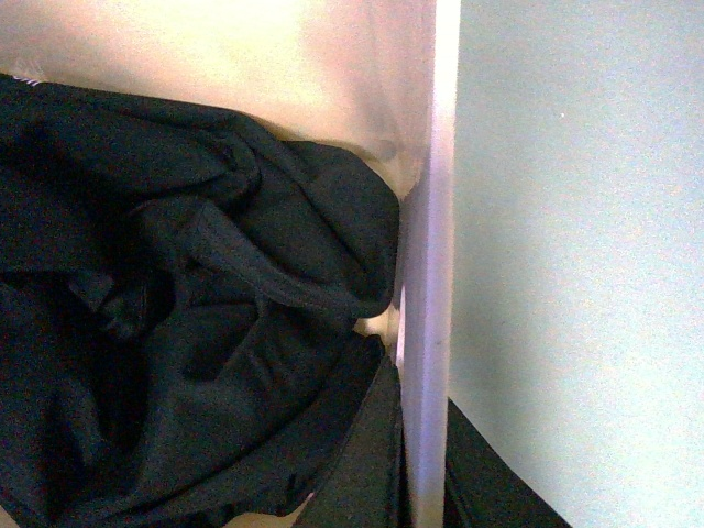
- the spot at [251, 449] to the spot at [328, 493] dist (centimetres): 12.6
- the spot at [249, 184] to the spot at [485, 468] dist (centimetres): 16.4
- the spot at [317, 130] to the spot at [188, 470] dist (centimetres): 15.3
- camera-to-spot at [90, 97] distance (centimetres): 20.3
